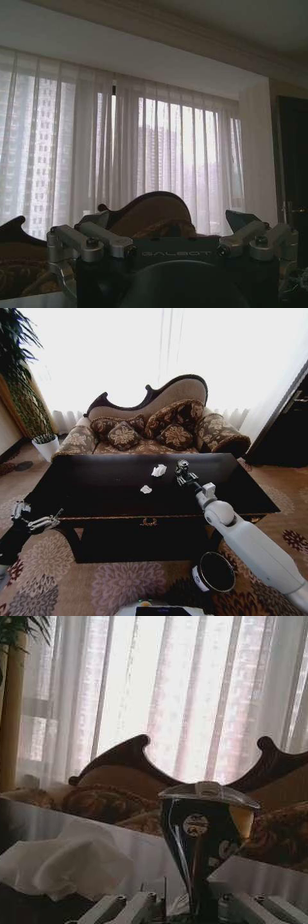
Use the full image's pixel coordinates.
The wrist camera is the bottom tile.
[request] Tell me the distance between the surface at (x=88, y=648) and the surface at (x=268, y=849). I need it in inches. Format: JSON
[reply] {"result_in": 68.9}
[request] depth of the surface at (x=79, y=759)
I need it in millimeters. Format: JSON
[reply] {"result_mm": 2497}
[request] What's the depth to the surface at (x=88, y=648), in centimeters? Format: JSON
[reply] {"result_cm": 243.9}
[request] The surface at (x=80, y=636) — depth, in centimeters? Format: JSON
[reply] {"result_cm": 245.5}
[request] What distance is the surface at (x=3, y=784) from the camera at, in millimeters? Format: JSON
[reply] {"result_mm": 2604}
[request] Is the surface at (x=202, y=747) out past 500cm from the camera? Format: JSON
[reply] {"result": false}
